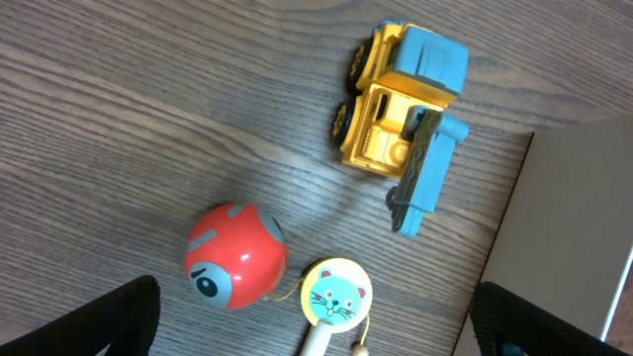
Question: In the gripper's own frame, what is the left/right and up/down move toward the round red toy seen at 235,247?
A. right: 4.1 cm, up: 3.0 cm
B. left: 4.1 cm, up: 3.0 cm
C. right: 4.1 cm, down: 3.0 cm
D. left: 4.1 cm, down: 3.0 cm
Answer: D. left: 4.1 cm, down: 3.0 cm

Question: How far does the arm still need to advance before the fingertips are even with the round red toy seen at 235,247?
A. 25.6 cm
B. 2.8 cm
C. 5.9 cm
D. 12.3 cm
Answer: C. 5.9 cm

